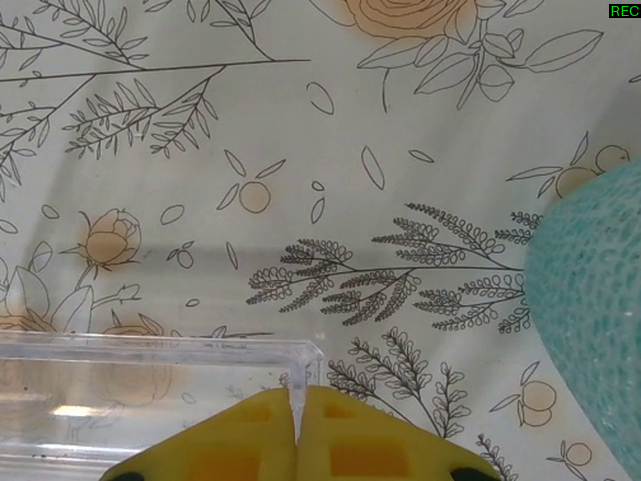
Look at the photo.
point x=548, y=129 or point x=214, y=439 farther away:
Point x=548, y=129.
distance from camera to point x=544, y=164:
13.9 cm.
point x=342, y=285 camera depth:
14.6 cm.
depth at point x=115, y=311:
15.1 cm.
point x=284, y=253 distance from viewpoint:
14.6 cm.
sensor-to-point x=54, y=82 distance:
14.4 cm.
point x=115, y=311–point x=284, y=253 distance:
5.6 cm.
